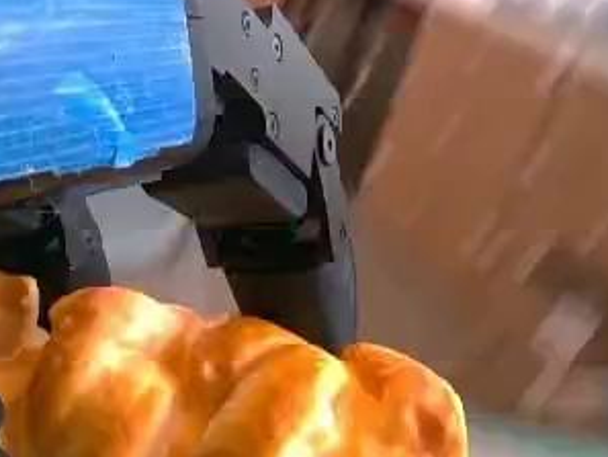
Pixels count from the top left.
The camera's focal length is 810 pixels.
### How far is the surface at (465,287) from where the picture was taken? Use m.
2.155 m

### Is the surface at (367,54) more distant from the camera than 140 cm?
yep

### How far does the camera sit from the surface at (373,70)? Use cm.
244.6 cm

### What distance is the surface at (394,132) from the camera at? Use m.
2.394 m

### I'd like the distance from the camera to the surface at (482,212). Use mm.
2142 mm

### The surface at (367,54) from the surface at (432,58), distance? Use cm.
24.3 cm

